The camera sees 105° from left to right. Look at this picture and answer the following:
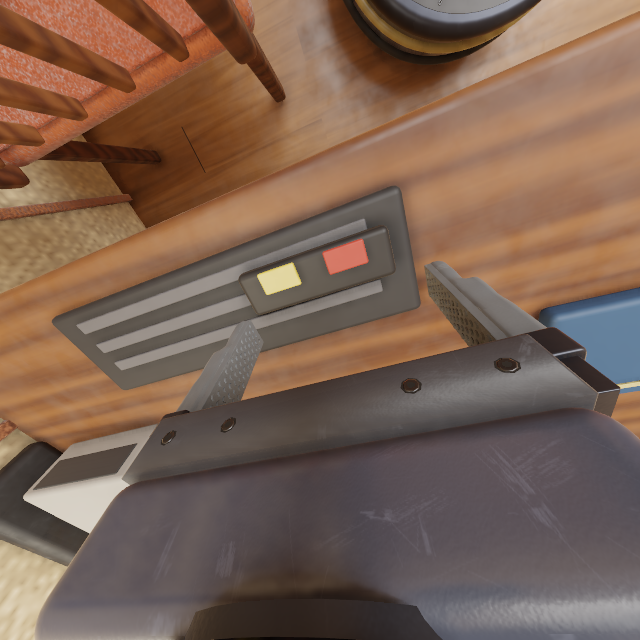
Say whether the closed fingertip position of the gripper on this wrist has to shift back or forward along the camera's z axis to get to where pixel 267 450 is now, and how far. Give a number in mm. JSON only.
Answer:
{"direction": "back", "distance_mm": 98}

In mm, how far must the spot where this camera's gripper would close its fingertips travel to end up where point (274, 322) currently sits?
162

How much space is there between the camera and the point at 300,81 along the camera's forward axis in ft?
2.474

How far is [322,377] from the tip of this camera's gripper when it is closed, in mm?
243

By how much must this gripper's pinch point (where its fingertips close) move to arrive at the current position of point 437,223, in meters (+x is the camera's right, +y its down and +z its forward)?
(0.114, -0.094, 0.104)

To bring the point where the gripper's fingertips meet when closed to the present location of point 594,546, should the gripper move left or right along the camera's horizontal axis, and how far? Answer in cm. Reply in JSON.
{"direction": "right", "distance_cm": 2.3}

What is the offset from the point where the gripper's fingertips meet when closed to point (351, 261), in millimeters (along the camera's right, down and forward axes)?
(21, -48, 82)

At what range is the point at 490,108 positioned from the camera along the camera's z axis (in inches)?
8.32

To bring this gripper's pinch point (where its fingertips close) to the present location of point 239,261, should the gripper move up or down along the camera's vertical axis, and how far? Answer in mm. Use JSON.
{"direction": "up", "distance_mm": 56}

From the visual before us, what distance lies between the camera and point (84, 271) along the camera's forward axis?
0.302 m

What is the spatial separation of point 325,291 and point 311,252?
0.043 metres

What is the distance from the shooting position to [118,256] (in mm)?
290

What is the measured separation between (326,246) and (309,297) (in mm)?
56

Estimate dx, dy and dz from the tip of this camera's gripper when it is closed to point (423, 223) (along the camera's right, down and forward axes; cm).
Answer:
(10.0, -9.4, 10.5)

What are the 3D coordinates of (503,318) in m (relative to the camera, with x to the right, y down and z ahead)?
(0.062, -0.001, 0.083)

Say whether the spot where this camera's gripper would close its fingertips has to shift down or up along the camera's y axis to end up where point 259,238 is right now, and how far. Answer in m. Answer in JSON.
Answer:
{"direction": "up", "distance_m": 0.078}

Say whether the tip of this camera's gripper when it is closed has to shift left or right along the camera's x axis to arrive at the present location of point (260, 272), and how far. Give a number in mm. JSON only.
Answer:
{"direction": "left", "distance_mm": 71}

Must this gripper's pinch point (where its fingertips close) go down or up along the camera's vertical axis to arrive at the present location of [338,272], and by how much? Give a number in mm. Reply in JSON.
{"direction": "up", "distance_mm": 40}

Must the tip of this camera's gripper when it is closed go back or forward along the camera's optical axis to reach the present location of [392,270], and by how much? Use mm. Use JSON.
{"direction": "forward", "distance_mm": 90}

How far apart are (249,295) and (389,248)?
0.496ft
